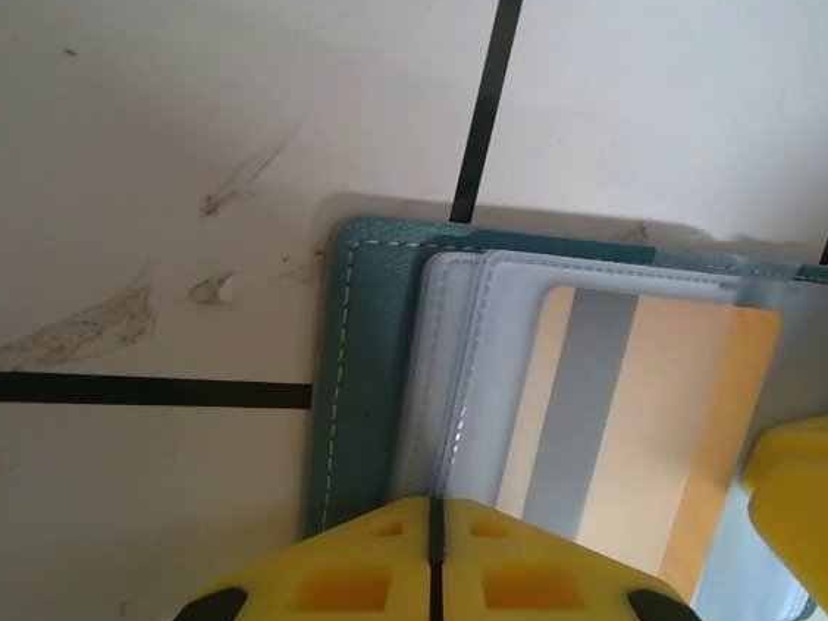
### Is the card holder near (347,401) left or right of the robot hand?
left

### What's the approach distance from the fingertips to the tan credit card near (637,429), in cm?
1.8 centimeters

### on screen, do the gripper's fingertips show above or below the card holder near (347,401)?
below

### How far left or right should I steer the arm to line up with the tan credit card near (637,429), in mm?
right 37 millimeters

